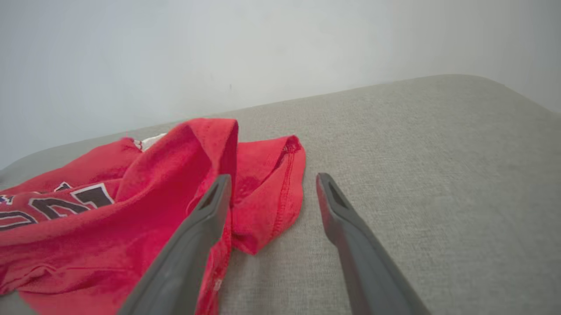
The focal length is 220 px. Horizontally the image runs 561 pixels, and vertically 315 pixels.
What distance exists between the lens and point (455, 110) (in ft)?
0.82

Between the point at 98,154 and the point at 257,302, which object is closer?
the point at 257,302

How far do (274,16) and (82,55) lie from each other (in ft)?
1.54

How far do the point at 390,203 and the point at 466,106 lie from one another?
0.636 feet

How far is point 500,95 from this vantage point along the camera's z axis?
0.27 metres

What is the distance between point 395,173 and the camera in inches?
7.49

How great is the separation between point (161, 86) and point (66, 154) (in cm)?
25.1

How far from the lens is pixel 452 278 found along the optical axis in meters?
0.13

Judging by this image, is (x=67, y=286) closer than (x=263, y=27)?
Yes

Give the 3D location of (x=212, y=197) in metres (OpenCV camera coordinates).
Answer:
(-0.030, 0.010, 0.094)

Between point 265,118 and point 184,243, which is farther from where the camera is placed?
point 265,118

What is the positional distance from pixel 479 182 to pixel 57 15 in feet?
2.62

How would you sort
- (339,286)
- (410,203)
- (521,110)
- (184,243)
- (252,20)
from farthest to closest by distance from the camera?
1. (252,20)
2. (521,110)
3. (410,203)
4. (339,286)
5. (184,243)

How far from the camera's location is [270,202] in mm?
165

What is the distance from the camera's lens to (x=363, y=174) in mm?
196

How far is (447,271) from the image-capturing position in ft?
0.42

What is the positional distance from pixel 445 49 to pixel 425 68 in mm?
48

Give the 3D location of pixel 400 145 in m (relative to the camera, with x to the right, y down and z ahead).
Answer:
(0.121, -0.030, 0.216)

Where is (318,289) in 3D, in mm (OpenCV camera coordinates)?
(24, 74, 137)

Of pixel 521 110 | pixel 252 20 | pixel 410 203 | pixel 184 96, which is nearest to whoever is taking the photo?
pixel 410 203

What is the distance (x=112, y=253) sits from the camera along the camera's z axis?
167 mm

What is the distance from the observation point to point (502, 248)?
0.13m

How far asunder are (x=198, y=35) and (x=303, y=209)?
0.47 metres
